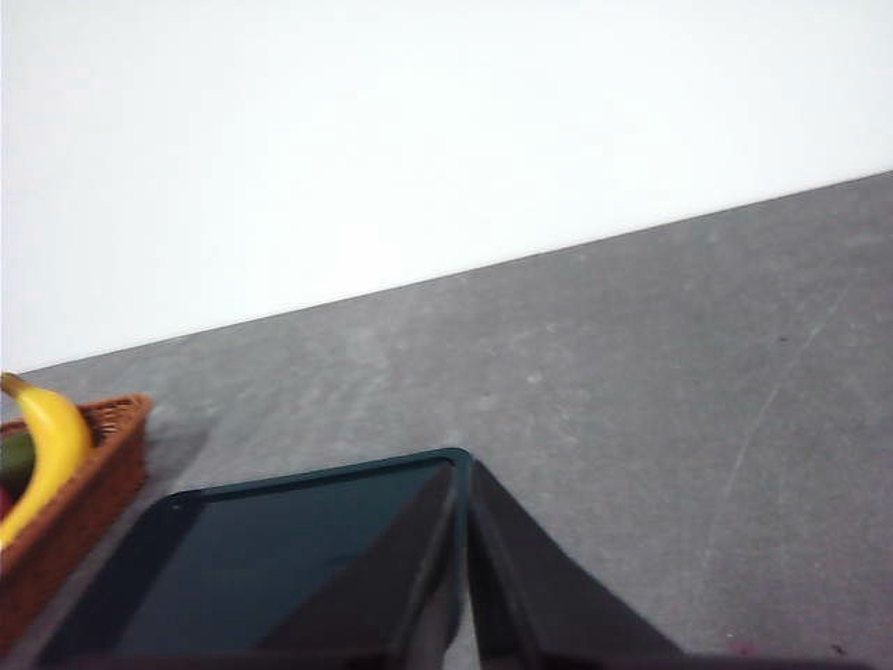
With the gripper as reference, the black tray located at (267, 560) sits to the left.
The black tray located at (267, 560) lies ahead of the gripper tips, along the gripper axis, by 224 millimetres.
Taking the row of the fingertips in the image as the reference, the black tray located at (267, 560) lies below it.
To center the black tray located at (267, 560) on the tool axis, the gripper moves 124 millimetres to the left and 213 millimetres down.
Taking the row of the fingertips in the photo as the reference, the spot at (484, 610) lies below it.
